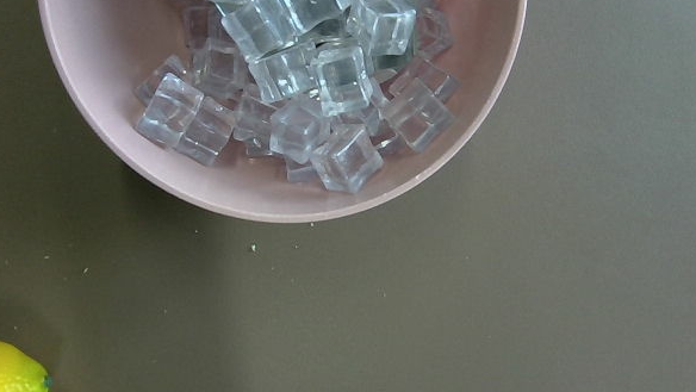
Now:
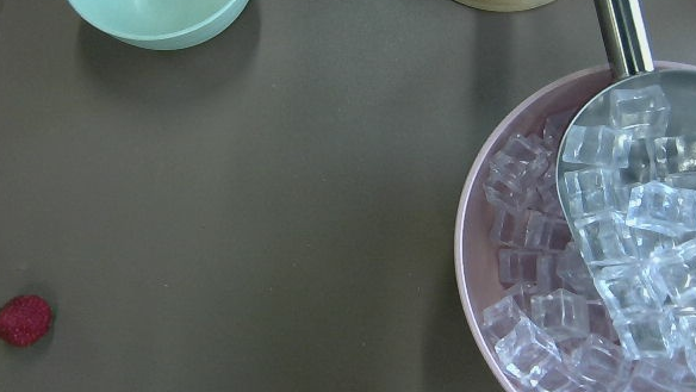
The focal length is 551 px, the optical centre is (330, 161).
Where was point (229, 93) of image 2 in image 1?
out of view
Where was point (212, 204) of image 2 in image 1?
out of view
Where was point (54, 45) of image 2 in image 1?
out of view
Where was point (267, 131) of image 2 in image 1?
out of view
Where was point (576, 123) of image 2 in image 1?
out of view
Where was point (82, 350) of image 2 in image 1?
out of view
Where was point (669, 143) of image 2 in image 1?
out of view
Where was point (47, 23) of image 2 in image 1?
out of view
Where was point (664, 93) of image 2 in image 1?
out of view
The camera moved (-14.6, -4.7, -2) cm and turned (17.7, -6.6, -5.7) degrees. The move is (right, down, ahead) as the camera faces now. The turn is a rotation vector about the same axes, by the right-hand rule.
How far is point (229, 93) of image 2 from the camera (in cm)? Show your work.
Same point in image 1: out of view, so can't triangulate
Depth by eye ≈ 39.4 cm
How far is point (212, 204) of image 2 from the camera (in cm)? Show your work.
Same point in image 1: out of view, so can't triangulate
Depth by eye ≈ 37.5 cm
